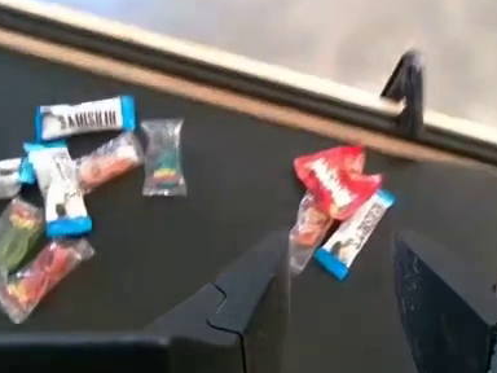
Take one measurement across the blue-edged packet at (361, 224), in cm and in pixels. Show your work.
Physical size ≈ 9.5 cm
Edges: (326, 269), (387, 192)
Apparent size = √((387 − 326)² + (269 − 192)²) = 98 px
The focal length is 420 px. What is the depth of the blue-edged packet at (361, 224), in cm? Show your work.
Depth = focal length × physical size ÷ apparent size = 420 × 9.5 ÷ 98 = 40.7 cm
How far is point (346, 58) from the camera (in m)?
1.532
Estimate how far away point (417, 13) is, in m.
1.652
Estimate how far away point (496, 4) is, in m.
1.726
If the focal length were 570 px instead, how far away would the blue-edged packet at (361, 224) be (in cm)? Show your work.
Depth = focal length × physical size ÷ apparent size = 570 × 9.5 ÷ 98 = 55.3 cm
